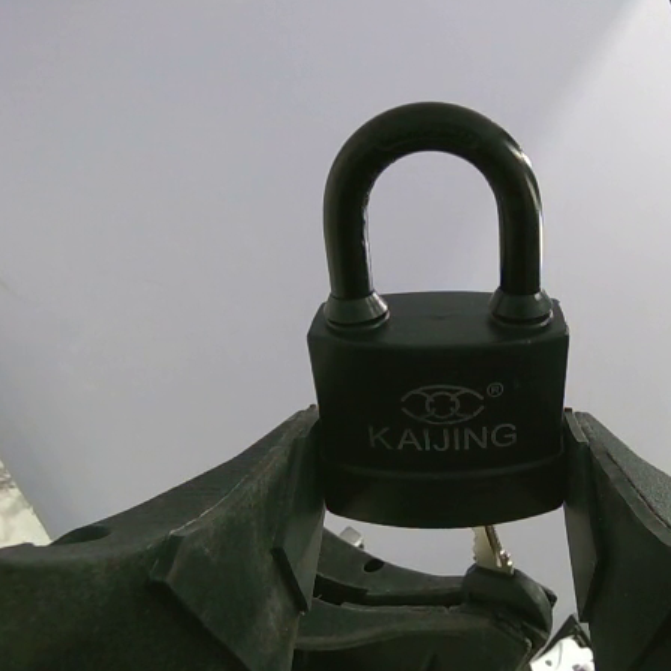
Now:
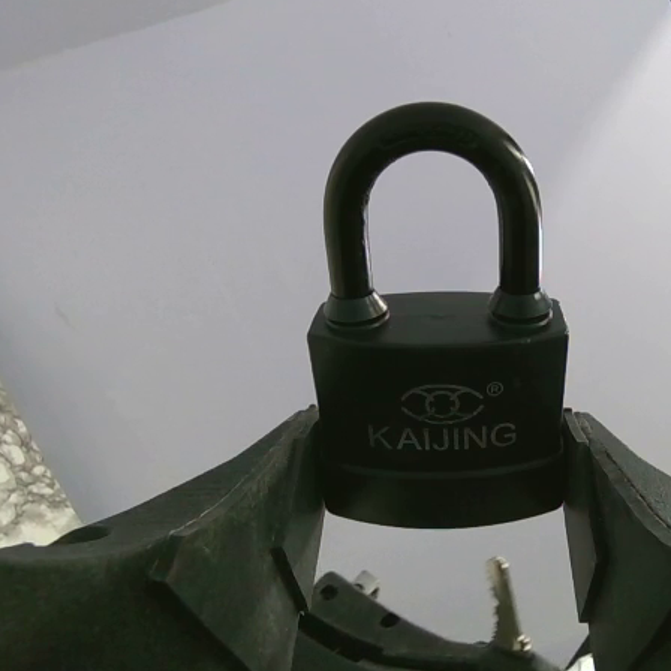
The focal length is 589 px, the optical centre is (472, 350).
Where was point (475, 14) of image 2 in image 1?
out of view
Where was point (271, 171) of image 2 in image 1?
[230, 135]
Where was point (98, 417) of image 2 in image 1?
[48, 395]
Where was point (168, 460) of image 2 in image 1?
[125, 440]
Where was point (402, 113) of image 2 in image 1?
on the gripper
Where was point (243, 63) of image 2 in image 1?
[198, 18]
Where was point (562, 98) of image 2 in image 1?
[538, 61]
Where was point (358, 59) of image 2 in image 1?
[322, 16]
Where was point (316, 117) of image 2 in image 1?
[278, 78]
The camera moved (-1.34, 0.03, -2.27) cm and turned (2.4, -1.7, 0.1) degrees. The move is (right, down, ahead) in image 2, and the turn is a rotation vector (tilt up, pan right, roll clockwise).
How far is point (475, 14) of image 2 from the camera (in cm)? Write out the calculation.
Same point in image 1: out of view, so can't triangulate
Estimated depth ≈ 73.8 cm
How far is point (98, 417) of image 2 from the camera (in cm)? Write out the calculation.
Same point in image 1: (48, 395)
Lens distortion: small
Without the rotation = (48, 395) rotated by (-2.4, 1.7, -0.1) degrees = (72, 419)
Disparity in x = 72 - 98 = -26 px
Pixels from centre = 72 - 472 = -400 px
Depth = (focal length · move right - pixels from centre · move ahead) / disparity = (589 · (-1.34) - (-400) · (-2.27)) / (-26) = (-789.26 - 908) / (-26) = -1697.26 / (-26) = 65.3 cm
